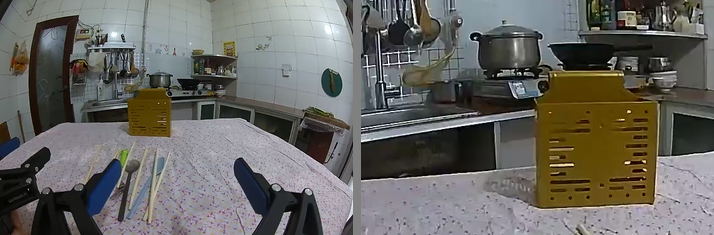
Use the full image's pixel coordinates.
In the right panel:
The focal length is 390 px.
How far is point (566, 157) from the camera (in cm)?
46.7
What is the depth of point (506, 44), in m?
1.423
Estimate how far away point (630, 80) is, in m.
1.630
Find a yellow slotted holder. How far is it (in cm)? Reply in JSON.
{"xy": [596, 146], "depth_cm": 46.0}
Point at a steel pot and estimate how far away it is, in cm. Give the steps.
Position in the image: (505, 49)
Opposite edges: (478, 48), (538, 43)
Apparent span = √((538 − 478)² + (48 − 43)²) = 60 px
Physical span ≈ 23.6 cm
Depth = focal length × physical span ÷ apparent span = 390 × 23.6 ÷ 60 = 153.4 cm
